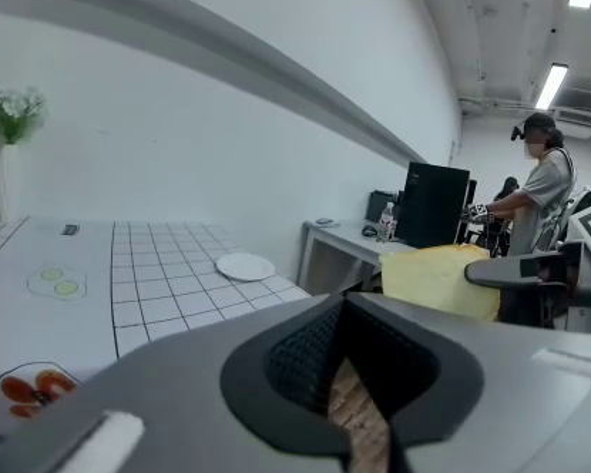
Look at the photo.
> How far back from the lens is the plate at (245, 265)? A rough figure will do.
About 60 centimetres.
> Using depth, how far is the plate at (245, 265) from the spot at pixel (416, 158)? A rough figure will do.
About 220 centimetres.
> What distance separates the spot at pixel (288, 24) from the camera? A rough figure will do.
About 58 centimetres.
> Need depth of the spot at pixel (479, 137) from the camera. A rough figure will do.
About 294 centimetres.
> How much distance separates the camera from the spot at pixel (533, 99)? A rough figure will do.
About 171 centimetres.
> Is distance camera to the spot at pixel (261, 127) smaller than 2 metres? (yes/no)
Yes.
